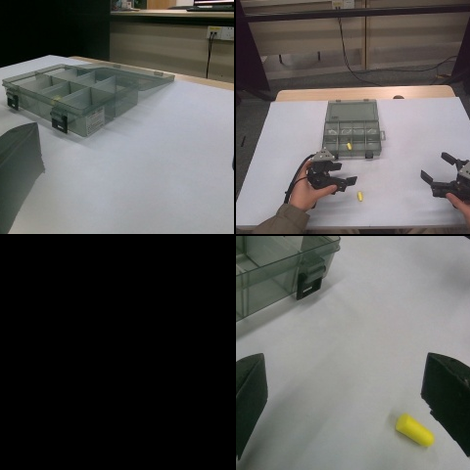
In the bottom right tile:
check: width of the earplug at pixel 414,429 < 24mm? -> Yes
